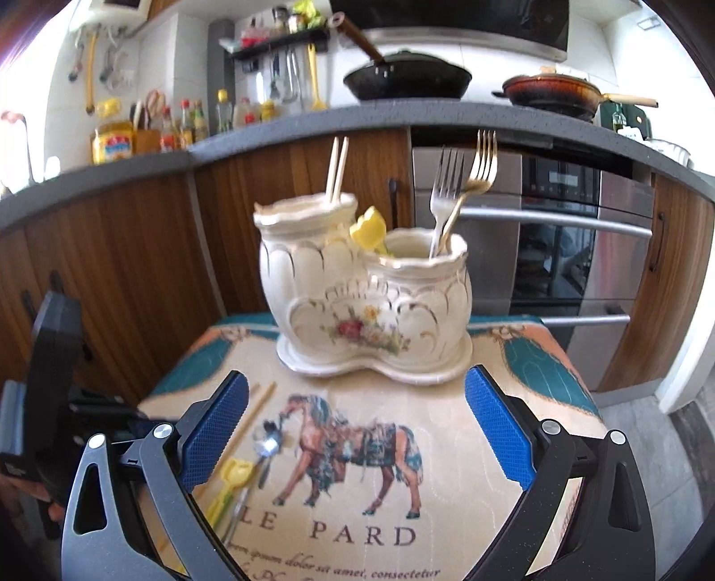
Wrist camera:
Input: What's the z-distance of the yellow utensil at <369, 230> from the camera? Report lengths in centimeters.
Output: I'd estimate 17.5 centimeters.
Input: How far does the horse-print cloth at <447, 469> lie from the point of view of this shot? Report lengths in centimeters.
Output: Approximately 15.0 centimeters.
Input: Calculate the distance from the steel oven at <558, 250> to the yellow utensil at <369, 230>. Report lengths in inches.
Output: That's roughly 18.6 inches.
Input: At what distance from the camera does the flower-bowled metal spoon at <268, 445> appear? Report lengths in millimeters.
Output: Looks like 181 millimeters.
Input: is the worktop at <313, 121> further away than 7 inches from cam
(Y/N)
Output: Y.
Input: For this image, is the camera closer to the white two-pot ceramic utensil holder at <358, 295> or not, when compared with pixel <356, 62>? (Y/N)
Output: Y.
